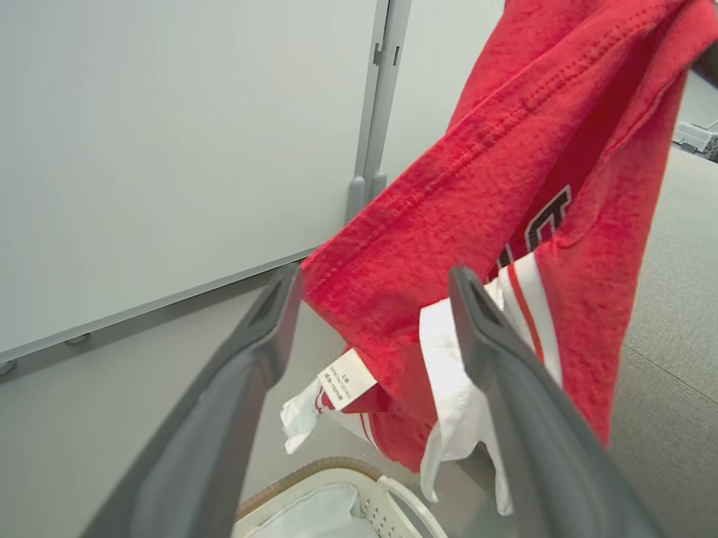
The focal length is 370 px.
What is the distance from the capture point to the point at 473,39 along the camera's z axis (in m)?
0.825

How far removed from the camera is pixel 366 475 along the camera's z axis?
1.331 ft

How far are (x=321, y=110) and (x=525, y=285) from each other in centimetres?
60.6

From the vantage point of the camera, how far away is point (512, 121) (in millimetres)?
149

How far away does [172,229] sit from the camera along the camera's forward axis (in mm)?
601

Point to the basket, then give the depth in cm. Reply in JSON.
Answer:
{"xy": [371, 499], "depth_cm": 41.7}

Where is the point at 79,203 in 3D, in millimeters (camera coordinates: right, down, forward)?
(-381, -90, 490)

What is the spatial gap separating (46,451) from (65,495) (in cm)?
7.7

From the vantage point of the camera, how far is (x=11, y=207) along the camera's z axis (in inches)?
17.32

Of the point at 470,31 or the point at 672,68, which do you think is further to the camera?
the point at 470,31

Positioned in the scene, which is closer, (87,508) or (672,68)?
(672,68)

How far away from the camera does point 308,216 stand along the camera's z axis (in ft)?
2.593

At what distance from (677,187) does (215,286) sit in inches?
36.67

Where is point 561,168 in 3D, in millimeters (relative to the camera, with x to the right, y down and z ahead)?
(91, -45, 159)

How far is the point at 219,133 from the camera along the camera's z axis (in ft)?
1.850

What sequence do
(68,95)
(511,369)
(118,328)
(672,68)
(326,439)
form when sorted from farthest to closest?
(118,328) → (326,439) → (68,95) → (672,68) → (511,369)

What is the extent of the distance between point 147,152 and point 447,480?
65.7 centimetres

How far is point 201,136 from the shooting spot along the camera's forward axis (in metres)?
0.548
